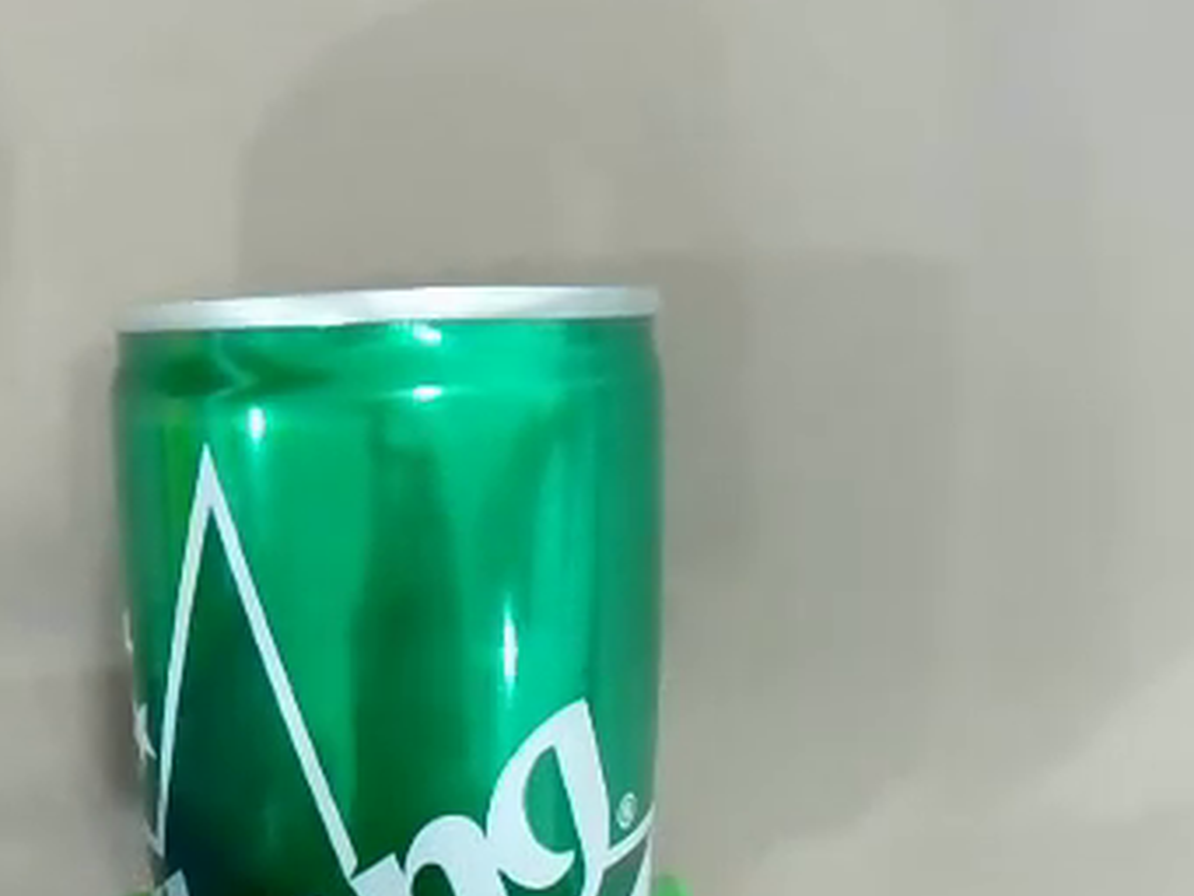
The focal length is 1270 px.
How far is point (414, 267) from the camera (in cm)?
14.1
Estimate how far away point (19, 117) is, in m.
0.138
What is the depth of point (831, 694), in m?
0.151
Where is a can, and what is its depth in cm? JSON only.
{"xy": [393, 495], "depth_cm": 9.8}
